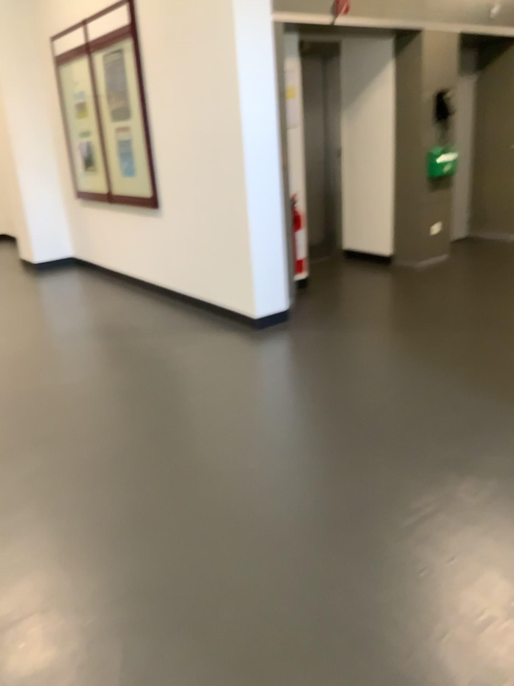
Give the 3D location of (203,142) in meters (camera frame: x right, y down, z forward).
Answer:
(-0.37, -1.38, 4.13)

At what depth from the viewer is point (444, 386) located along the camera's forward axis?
3203mm

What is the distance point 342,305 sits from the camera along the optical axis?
4738mm

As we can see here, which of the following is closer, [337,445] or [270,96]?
[337,445]

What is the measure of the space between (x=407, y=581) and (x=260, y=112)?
3.06 m

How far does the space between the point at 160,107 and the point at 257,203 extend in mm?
1236

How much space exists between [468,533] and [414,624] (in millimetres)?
483

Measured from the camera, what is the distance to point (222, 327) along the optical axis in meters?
4.36

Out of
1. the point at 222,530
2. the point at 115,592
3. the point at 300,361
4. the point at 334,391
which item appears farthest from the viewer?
the point at 300,361

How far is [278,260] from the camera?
4375 mm

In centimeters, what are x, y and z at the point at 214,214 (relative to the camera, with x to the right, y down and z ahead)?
(-31, -89, 423)

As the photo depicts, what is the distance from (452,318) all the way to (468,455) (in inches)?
77.7

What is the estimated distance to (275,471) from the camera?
2.48 metres

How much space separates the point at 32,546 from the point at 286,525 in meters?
0.94

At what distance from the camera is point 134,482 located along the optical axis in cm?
246

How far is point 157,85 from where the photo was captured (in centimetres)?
443

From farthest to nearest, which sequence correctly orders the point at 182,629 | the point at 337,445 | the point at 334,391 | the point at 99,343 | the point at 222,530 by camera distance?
the point at 99,343
the point at 334,391
the point at 337,445
the point at 222,530
the point at 182,629

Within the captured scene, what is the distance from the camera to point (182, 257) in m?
4.80

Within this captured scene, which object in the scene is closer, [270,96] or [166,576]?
[166,576]

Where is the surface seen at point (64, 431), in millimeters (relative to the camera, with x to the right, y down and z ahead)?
(-979, 490, 2949)

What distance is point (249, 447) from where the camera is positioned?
269cm

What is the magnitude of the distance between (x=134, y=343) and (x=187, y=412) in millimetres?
1241

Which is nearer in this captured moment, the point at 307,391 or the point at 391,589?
the point at 391,589
